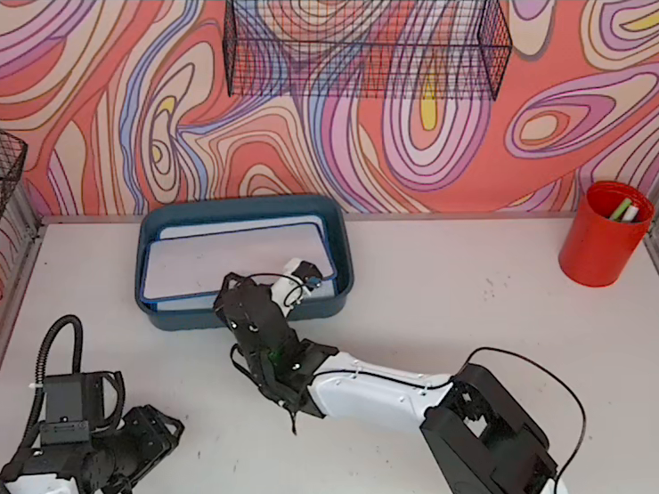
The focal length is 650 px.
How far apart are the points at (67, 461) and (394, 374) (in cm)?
33.3
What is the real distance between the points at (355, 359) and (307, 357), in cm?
7.5
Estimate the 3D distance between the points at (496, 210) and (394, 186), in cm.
20.6
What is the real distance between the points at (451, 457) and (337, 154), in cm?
70.3
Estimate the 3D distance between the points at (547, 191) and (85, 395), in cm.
91.7
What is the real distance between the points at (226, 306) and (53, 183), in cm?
59.9
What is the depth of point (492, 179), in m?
1.211
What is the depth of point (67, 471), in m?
0.590
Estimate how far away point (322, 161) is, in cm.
117.5
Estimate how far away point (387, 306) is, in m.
1.108
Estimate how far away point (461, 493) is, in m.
0.638
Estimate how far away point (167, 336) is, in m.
1.064
